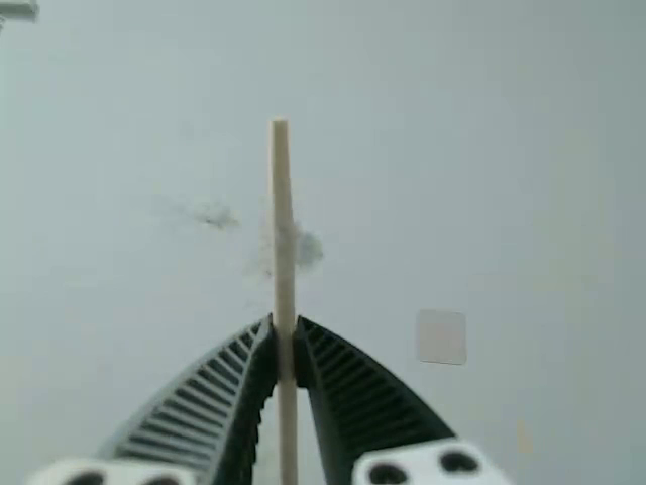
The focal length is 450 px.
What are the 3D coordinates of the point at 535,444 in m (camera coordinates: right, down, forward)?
(0.227, 0.212, 0.486)

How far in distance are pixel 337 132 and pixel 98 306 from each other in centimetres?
33.0

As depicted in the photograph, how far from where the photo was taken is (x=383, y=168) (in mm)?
550

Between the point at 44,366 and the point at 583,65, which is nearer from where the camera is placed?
the point at 44,366

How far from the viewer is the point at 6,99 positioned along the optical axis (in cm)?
51.5

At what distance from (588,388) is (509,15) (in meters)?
0.467

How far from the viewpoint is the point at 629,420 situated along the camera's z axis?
50.3 centimetres

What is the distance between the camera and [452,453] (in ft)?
0.247

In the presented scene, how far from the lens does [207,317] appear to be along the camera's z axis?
1.592ft

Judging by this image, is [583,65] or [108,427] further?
[583,65]

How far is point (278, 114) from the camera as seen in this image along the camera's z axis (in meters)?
0.553

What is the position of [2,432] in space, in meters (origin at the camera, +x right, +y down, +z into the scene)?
(-0.297, 0.176, 0.422)

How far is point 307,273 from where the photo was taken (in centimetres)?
51.5

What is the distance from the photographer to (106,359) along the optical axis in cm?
45.7

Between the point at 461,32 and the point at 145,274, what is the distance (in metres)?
0.486

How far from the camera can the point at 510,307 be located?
52.6 centimetres

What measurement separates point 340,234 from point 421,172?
127mm

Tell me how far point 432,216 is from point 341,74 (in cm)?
21.0

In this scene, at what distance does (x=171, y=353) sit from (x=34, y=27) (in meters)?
0.419

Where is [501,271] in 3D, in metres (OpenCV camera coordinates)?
(0.210, 0.032, 0.535)

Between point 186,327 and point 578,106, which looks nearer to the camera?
point 186,327
